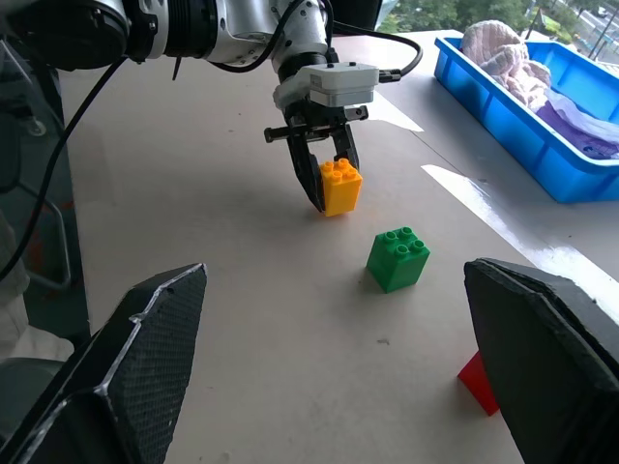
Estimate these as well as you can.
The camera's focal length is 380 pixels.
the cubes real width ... 0.048 metres
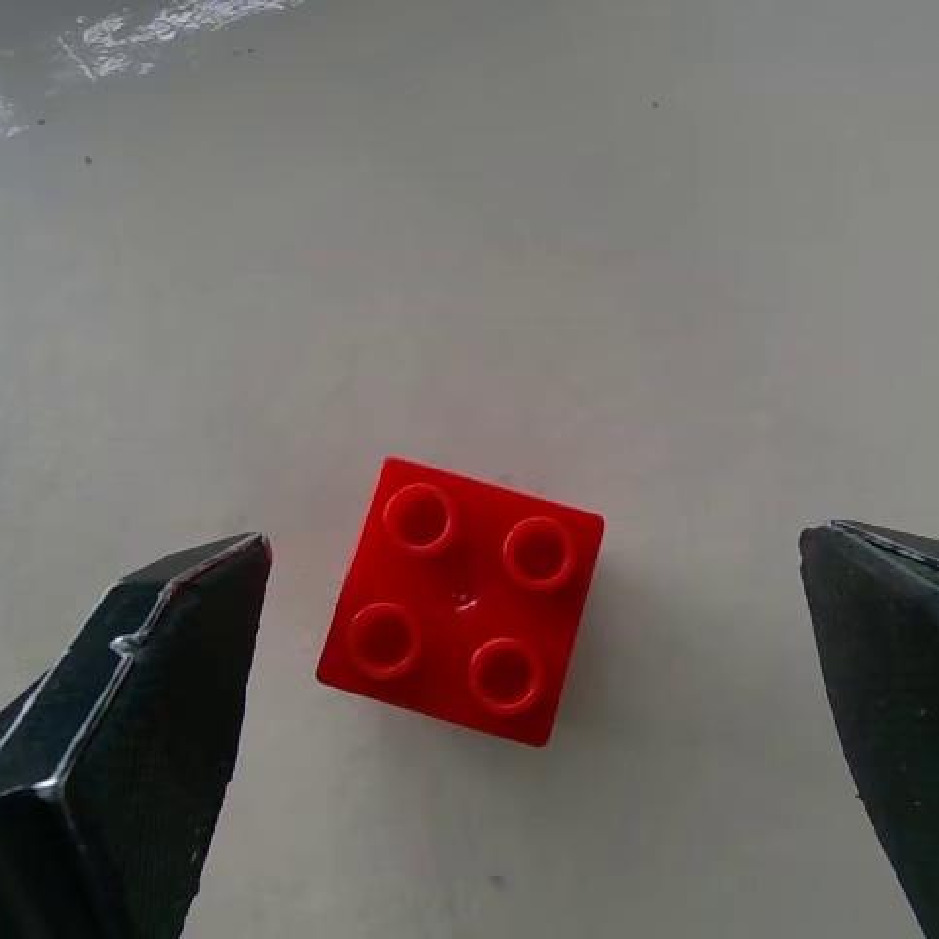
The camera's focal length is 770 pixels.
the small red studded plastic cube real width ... 0.032 metres
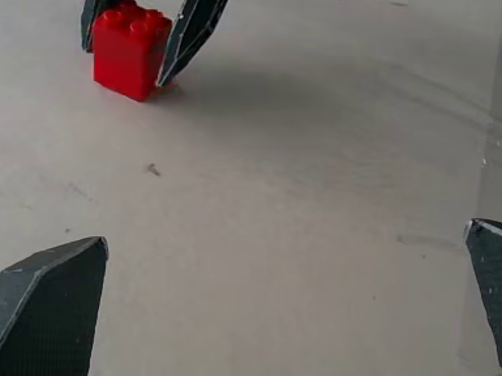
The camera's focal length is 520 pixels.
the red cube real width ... 0.036 metres
